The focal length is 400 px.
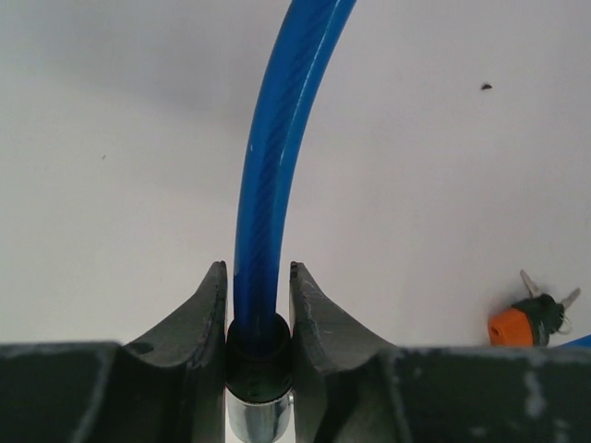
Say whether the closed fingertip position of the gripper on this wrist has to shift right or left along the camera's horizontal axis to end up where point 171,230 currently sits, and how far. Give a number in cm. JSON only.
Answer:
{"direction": "left", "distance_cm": 6.2}

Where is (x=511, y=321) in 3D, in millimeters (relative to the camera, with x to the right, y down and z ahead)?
(177, 83, 338)

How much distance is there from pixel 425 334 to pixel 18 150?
0.307m

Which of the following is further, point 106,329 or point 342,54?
point 342,54

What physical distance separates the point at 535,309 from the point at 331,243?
0.196 m

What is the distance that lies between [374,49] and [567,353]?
0.863 ft

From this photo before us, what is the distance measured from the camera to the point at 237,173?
0.797 ft

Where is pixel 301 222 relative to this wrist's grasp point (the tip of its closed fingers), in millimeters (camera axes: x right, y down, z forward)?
(16, -17, 117)

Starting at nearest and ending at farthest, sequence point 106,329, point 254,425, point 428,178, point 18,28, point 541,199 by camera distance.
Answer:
1. point 254,425
2. point 18,28
3. point 106,329
4. point 428,178
5. point 541,199

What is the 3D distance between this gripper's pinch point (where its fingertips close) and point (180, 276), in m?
0.108

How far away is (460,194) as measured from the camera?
1.032 feet

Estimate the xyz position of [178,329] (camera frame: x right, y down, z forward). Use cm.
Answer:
(-2.5, 2.3, 8.3)

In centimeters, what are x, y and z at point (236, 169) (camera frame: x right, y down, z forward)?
(-3.6, -3.2, 24.2)

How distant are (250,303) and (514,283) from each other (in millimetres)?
317

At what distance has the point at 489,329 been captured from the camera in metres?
0.347

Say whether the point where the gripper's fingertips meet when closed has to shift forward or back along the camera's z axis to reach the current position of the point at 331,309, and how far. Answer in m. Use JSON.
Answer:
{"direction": "back", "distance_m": 0.050}

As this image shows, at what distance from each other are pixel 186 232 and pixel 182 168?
38mm

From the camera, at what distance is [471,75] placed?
0.300 metres

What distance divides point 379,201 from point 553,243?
0.620 feet

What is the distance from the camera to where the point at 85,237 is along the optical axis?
0.702 feet

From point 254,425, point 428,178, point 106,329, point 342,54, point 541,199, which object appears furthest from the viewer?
point 541,199

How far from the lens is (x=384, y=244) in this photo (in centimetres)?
29.5

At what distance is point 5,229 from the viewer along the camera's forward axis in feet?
0.649

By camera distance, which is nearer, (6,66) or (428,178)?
(6,66)

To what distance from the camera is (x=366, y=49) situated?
26.3 centimetres

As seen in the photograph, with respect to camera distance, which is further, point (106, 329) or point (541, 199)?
point (541, 199)

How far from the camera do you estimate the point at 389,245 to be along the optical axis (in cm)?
29.6
